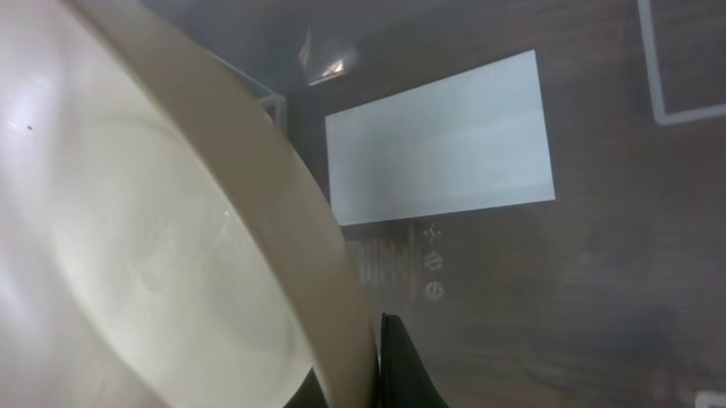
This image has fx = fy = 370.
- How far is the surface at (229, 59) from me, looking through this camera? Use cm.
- About 31.0 cm
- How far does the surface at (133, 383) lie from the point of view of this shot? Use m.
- About 0.158 m
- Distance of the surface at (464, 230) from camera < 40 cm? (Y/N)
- Y
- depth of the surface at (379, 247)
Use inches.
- About 8.5 in
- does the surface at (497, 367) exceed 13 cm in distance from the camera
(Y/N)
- Y
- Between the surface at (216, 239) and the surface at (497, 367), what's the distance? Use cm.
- About 14.5 cm
